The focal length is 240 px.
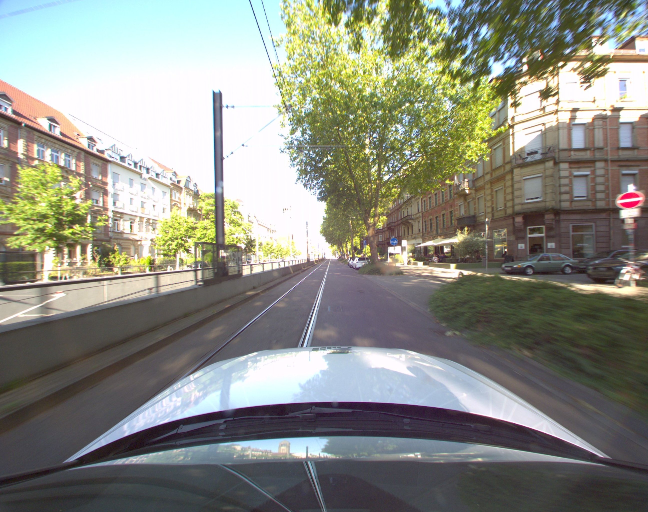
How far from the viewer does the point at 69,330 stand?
129 inches

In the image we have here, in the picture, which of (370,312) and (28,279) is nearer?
(370,312)

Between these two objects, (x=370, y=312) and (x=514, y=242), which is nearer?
(x=370, y=312)

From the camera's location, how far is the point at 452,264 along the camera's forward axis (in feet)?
66.6

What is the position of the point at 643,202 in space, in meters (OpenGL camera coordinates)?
(11.14, 1.82, -8.58)

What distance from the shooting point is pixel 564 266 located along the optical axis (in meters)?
14.9

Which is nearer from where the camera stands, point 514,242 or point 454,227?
point 514,242

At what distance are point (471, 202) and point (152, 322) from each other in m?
31.4

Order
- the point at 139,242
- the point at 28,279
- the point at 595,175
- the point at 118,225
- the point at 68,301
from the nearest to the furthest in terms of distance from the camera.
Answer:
1. the point at 28,279
2. the point at 68,301
3. the point at 595,175
4. the point at 118,225
5. the point at 139,242

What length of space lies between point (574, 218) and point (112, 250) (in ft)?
162

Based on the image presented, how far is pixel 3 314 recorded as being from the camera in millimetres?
8479

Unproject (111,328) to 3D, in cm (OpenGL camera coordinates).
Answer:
(-350, -118, -390)

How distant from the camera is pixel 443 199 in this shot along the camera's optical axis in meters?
35.1

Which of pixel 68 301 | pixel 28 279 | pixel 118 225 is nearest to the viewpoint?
pixel 28 279

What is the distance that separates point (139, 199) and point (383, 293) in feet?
146

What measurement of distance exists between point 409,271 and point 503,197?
1196 centimetres

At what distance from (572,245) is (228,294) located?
2894 cm

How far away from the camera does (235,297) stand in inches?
331

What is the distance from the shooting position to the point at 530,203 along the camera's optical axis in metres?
19.5

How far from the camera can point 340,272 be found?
22241 millimetres

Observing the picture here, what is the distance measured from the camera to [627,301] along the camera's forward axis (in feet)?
10.9

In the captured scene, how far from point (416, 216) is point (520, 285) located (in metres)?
42.2

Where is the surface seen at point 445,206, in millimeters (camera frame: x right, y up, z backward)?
(16482, 6699, -34024)
